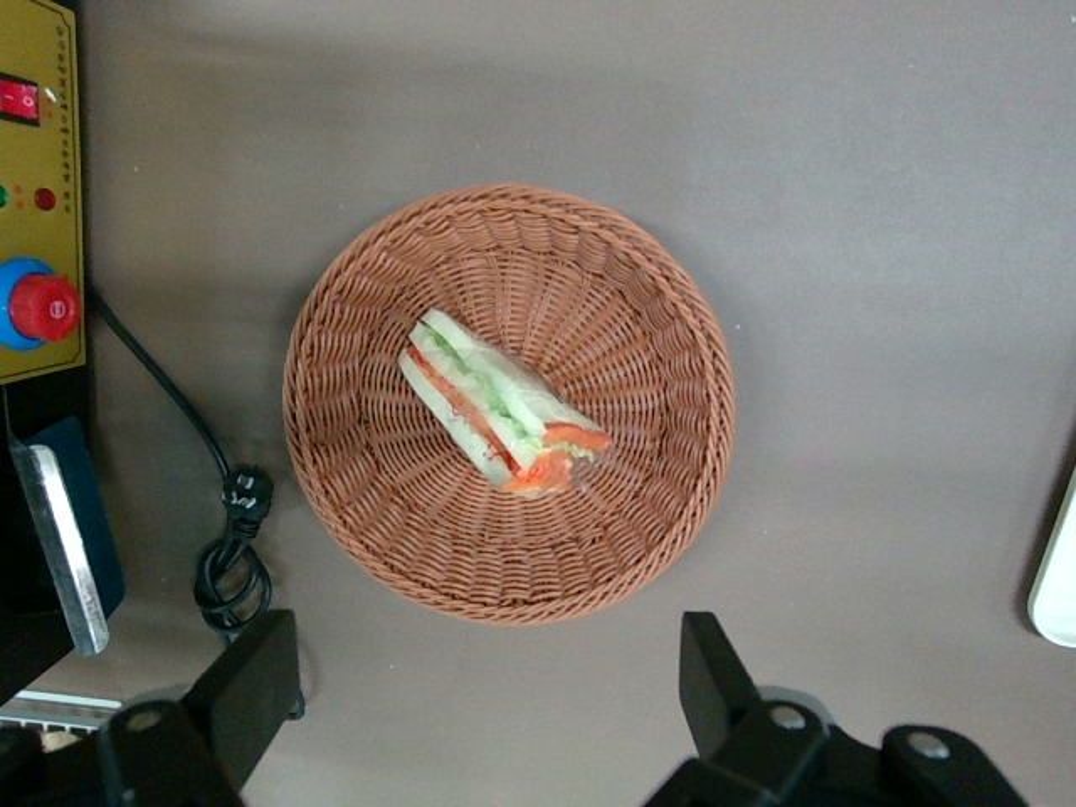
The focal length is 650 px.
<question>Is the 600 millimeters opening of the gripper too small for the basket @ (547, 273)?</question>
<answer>nope</answer>
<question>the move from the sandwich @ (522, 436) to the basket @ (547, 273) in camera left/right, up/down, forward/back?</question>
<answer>right: 14 millimeters; up: 106 millimeters; forward: 88 millimeters</answer>
